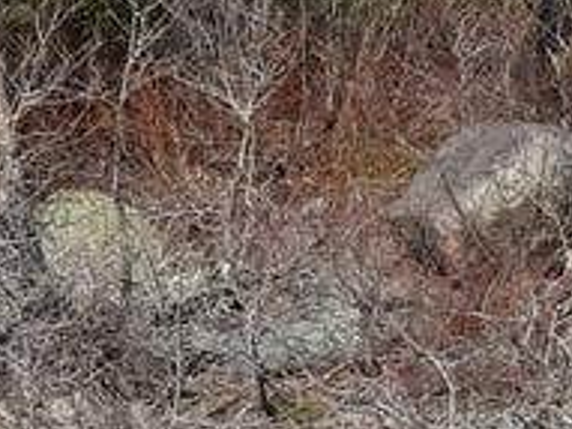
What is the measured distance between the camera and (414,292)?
15.1m

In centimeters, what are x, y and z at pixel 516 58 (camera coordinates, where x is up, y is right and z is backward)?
(95, 136, -1854)

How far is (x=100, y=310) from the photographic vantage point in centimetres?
1445

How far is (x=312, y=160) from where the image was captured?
18152 mm

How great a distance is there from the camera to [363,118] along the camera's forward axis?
60.4 ft

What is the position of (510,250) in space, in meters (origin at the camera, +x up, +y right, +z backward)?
(-0.19, 1.13, -15.74)

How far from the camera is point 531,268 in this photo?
51.9 ft

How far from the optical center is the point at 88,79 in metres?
19.2

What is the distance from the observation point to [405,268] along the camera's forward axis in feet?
51.3

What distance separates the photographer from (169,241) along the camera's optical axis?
15742 millimetres

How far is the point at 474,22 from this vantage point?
62.0 ft

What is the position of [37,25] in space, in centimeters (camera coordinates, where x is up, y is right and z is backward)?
(119, -155, -1843)
